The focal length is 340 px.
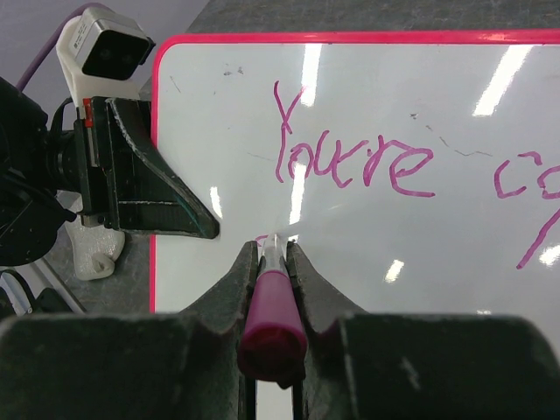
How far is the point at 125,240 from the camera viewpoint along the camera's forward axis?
18.09 inches

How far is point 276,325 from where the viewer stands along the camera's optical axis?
71 mm

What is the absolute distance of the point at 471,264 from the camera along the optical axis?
6.83 inches

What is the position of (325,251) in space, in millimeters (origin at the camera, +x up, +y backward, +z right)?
(-25, -210, 28)

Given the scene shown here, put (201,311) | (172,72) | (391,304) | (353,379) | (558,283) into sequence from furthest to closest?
(172,72) → (391,304) → (558,283) → (201,311) → (353,379)

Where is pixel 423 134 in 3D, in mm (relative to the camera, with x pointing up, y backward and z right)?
(39, -175, 74)

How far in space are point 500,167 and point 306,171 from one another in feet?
0.329

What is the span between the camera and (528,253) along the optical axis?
0.530 ft

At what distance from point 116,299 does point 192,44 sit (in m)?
0.334

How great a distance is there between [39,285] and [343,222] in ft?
1.629

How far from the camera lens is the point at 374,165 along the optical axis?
0.619ft

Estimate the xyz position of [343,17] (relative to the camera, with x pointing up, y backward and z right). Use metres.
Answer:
(0.273, -0.479, 0.091)

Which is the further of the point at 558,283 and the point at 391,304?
the point at 391,304

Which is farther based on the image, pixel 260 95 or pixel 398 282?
pixel 260 95

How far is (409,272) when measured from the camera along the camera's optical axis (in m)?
0.189

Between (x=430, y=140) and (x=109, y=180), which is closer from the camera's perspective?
(x=430, y=140)

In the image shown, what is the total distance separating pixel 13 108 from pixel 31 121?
0.046 feet

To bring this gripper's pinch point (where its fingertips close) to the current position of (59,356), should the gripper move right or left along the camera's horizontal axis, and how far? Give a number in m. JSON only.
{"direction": "left", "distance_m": 0.019}

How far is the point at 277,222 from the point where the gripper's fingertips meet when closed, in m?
0.074

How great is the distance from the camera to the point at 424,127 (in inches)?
6.84

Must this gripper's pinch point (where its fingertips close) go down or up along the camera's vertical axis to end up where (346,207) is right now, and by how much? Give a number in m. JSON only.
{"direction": "up", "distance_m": 0.020}

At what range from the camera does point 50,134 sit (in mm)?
269

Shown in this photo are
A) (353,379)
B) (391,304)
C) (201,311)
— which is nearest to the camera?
(353,379)

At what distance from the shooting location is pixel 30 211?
0.286m

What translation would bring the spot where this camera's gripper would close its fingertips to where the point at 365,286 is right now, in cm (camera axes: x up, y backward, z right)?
(-2.7, -5.2, 5.3)

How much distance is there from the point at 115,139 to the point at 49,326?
0.246m

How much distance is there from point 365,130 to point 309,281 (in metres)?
0.115
